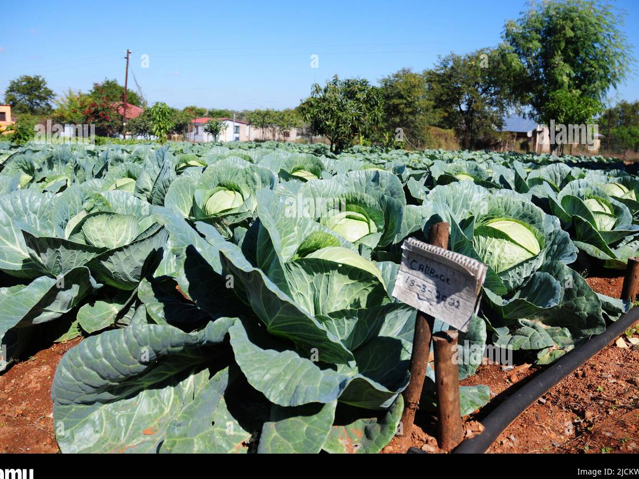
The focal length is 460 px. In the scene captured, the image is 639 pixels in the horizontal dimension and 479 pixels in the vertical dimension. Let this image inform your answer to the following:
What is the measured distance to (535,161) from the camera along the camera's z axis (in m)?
16.1

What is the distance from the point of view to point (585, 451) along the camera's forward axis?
7.85 feet

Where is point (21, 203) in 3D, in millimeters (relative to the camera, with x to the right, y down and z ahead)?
(-2250, -275, 3420)

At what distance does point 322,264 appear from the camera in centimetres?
221

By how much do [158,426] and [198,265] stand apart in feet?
2.95

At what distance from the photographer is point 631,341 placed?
3804 millimetres

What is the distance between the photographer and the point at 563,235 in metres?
3.68

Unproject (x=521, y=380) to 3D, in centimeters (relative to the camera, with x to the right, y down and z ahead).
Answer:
(141, 98, 320)

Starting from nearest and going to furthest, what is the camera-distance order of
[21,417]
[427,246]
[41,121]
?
[427,246] → [21,417] → [41,121]

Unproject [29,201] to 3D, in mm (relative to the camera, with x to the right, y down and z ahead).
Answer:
(-2214, -286, 3450)

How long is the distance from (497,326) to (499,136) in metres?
59.2

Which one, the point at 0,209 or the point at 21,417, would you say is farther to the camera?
the point at 0,209

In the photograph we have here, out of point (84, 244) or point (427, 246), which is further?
point (84, 244)

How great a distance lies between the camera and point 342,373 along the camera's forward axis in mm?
2179

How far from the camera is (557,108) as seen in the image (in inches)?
1372

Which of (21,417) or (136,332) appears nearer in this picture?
(136,332)

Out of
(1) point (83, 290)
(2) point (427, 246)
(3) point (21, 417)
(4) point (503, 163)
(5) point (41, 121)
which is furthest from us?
(5) point (41, 121)

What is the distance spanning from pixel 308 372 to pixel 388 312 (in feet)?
1.90

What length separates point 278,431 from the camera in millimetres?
1991

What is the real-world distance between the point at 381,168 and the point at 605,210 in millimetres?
3055

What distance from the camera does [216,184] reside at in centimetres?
404

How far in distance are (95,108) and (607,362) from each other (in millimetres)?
52140

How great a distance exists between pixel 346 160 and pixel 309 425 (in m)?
5.31
